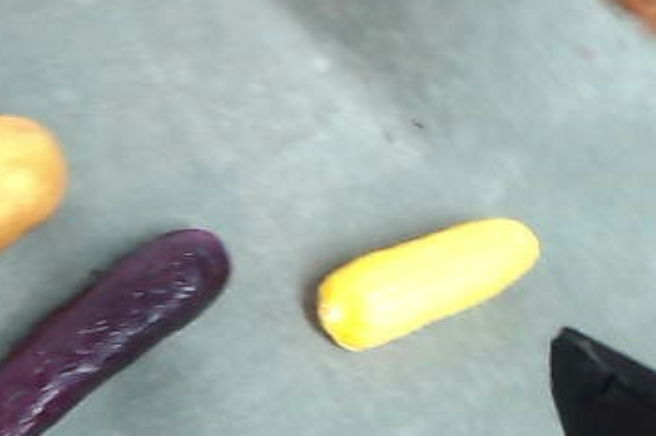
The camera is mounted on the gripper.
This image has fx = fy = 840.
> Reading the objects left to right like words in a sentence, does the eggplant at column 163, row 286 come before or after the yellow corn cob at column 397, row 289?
before
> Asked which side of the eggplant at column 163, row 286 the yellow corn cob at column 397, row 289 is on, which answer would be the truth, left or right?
right
